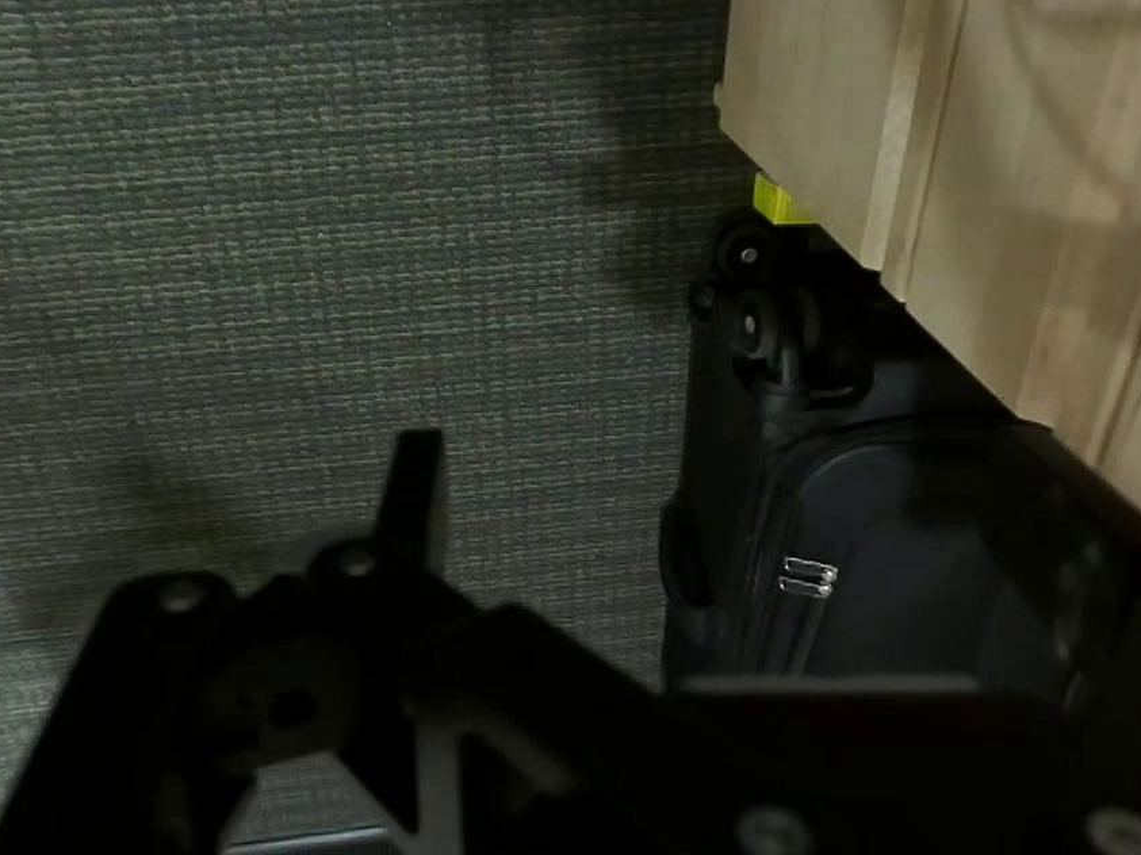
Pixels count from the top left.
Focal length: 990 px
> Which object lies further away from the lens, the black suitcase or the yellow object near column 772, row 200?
yellow object
